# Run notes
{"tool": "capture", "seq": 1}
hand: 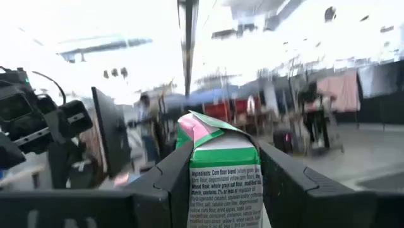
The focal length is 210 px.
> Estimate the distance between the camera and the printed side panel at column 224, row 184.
9 cm
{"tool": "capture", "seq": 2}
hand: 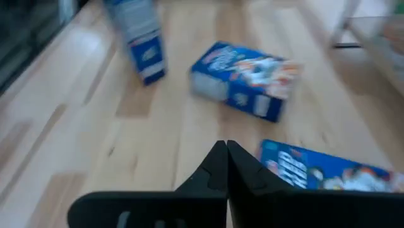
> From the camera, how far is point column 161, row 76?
31 cm
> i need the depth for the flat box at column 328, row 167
16 cm
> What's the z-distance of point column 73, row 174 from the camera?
21 cm
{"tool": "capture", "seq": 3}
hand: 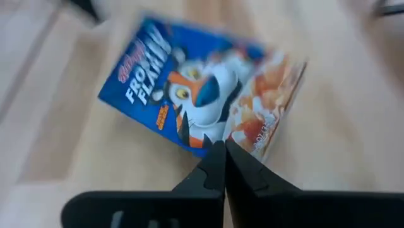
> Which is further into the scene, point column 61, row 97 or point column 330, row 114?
point column 61, row 97
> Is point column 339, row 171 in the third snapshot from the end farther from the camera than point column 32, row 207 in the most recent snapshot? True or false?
true
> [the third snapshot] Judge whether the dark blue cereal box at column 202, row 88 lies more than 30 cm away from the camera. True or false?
false
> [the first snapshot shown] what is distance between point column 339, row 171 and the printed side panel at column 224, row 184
367 cm
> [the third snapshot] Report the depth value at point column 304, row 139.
14 cm
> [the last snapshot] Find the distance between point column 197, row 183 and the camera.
6 cm
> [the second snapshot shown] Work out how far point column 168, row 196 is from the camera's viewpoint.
3 cm
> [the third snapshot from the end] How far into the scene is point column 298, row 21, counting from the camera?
444 cm
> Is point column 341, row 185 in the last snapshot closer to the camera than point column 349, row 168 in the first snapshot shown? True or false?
true
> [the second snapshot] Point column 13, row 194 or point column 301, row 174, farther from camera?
point column 13, row 194
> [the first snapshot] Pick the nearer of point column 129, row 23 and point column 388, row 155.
point column 388, row 155
